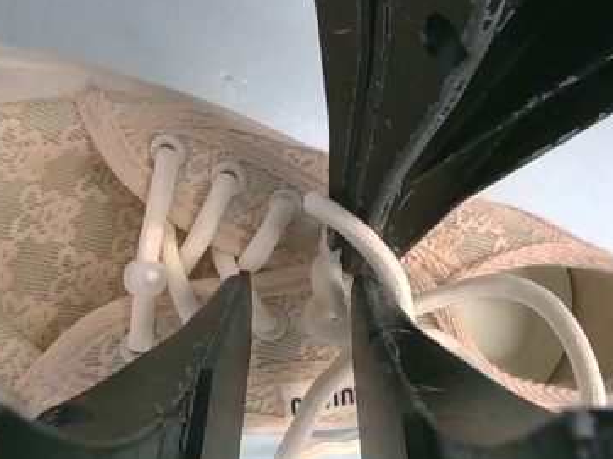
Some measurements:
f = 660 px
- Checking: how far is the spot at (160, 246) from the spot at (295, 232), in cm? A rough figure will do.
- Looks like 3 cm.
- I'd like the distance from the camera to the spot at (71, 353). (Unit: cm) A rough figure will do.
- Looks like 15 cm.
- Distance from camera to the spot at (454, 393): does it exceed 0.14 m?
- nope
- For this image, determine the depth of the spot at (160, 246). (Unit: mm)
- It's roughly 151 mm from the lens.
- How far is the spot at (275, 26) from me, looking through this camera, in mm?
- I'd estimate 226 mm.
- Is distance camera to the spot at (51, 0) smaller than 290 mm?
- yep
